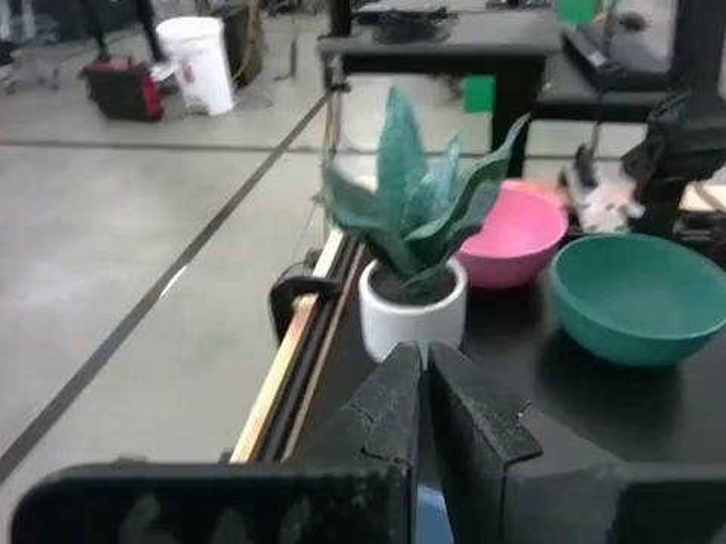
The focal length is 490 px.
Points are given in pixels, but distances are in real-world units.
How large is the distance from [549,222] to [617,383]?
0.186 metres

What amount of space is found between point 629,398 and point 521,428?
1.352 ft

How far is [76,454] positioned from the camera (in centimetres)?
143.8

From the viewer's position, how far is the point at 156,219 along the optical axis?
98.67 inches

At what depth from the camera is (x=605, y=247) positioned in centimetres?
47.8

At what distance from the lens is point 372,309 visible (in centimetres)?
43.6

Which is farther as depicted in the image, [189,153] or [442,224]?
[189,153]

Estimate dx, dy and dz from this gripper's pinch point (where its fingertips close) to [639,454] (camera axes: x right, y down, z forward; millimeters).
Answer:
(200, 121, 260)

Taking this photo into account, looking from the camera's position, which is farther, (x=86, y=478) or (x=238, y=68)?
(x=238, y=68)

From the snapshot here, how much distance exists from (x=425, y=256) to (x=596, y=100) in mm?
651

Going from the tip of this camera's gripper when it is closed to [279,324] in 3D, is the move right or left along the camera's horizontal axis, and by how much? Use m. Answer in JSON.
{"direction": "left", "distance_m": 0.105}

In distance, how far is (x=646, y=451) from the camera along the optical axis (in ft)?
1.211

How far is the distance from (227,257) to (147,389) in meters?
0.733

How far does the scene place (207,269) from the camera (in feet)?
6.984

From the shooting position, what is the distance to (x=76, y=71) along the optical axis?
478.6cm

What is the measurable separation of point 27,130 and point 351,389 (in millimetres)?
4223

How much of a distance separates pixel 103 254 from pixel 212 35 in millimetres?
1942

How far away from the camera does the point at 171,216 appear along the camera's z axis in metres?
2.524

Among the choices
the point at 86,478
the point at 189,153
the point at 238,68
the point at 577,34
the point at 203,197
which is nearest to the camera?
the point at 86,478

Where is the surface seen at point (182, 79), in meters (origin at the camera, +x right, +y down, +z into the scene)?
(-1.308, -1.399, 3.598)

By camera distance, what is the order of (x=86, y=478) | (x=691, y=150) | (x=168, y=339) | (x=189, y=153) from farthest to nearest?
(x=189, y=153) > (x=168, y=339) > (x=691, y=150) > (x=86, y=478)

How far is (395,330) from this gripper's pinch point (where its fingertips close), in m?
0.326

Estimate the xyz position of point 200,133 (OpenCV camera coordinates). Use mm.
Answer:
(-1109, -946, 3393)

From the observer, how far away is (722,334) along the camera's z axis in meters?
0.459

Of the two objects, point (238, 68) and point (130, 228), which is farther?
point (238, 68)

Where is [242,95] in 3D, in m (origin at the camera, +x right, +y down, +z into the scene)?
(-0.958, -1.409, 3.958)

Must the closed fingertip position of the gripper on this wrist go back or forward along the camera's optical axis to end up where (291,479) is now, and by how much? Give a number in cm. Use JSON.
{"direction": "back", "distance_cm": 7.4}
